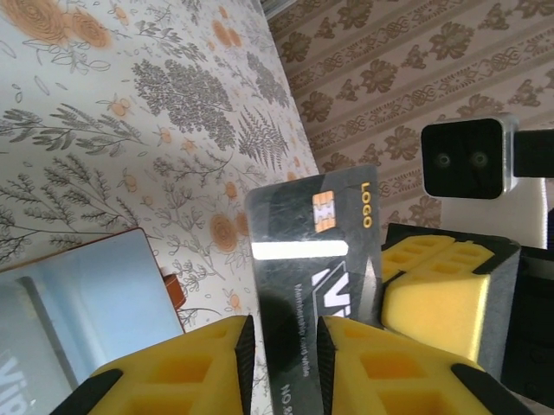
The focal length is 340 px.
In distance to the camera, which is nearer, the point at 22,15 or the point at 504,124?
the point at 504,124

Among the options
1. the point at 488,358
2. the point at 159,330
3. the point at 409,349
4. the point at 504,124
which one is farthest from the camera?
the point at 159,330

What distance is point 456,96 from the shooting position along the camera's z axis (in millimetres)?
588

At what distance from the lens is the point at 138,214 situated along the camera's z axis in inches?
9.80

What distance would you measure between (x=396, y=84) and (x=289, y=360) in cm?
64.5

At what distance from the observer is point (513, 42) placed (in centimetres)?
54.5

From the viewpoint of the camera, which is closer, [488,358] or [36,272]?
[488,358]

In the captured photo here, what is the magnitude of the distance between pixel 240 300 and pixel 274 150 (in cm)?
25.2

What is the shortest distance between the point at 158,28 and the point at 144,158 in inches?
6.46

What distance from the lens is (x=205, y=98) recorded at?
381mm

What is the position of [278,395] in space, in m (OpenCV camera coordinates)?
(0.000, 0.053, 0.095)

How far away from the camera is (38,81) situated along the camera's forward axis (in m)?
0.213

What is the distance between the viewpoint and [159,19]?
351mm

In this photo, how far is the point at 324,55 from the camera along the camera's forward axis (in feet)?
2.294

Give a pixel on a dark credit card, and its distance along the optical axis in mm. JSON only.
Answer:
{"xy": [312, 233], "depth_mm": 96}

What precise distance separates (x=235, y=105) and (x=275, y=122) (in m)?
0.111

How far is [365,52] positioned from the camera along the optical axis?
0.659 meters

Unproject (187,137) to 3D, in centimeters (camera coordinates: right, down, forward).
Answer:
(-9.1, -6.9, 32.9)
